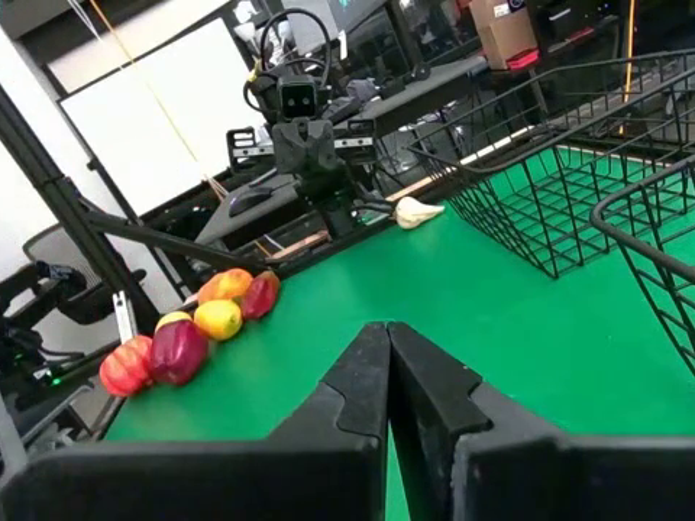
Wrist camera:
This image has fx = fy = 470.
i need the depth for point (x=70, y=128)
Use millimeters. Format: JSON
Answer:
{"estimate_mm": 3123}
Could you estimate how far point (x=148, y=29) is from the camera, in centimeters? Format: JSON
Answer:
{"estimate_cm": 320.7}
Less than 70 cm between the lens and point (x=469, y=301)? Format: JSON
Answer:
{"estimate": true}
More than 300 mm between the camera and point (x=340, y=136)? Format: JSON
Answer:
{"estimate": true}
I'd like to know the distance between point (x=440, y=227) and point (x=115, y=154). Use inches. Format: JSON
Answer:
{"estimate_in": 124.6}
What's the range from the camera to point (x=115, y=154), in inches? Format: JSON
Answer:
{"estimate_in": 127.3}
